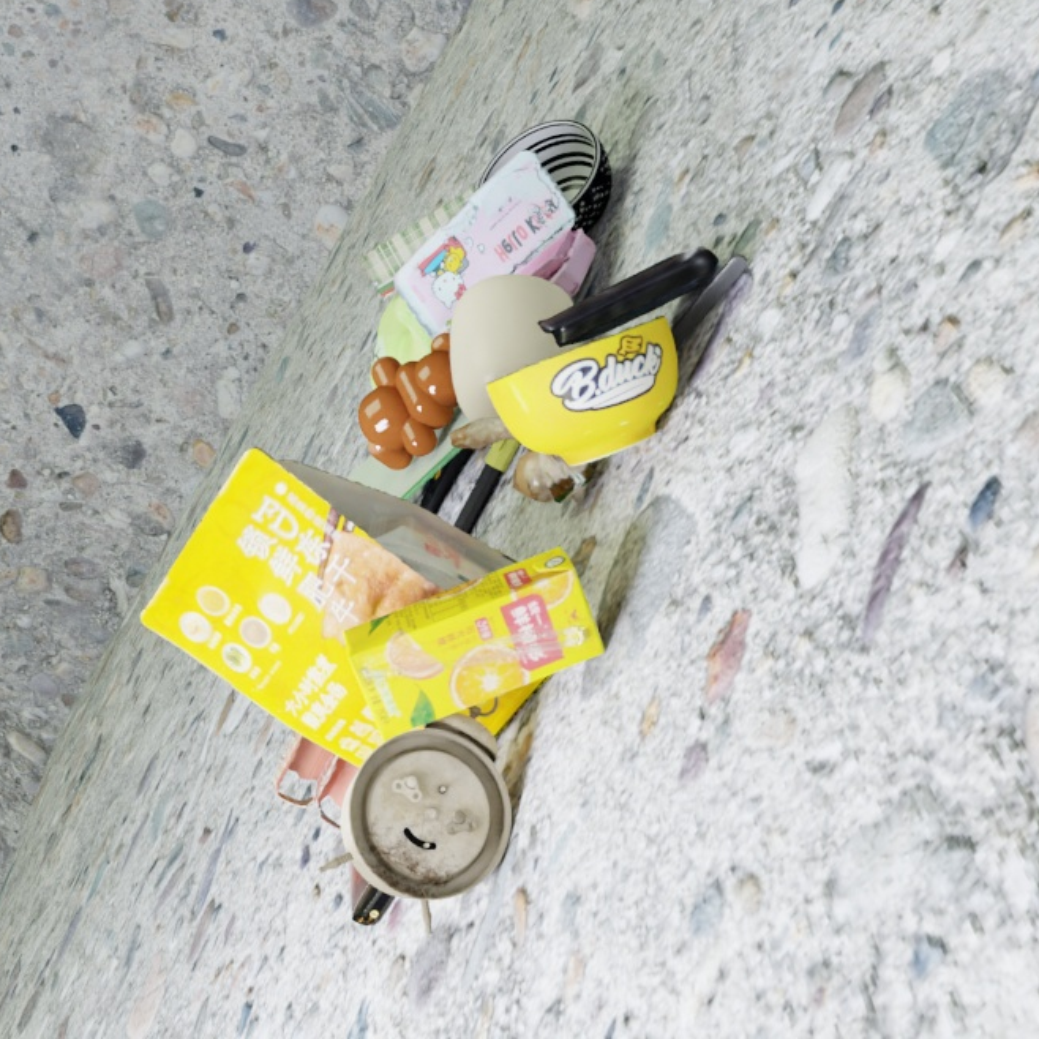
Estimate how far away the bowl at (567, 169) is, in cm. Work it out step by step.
Endpoints: (498, 152), (609, 205)
Physical span ≈ 10.5 cm
Span in the image = sqrt((609 - 498)^2 + (205 - 152)^2) = 123 px
Focal length ≈ 1450 px
Depth = focal length * physical span / span in the image = 1450 * 10.5 / 123 = 123.8 cm
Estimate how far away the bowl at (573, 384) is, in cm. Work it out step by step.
Endpoints: (501, 422), (675, 345)
Physical span ≈ 11.7 cm
Span in the image = sqrt((675 - 501)^2 + (422 - 345)^2) = 190 px
Depth = focal length * physical span / span in the image = 1450 * 11.7 / 190 = 89.3 cm
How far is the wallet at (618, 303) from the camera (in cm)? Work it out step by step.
Endpoints: (553, 339), (718, 258)
Physical span ≈ 11.5 cm
Span in the image = sqrt((718 - 553)^2 + (339 - 258)^2) = 184 px
Depth = focal length * physical span / span in the image = 1450 * 11.5 / 184 = 90.6 cm
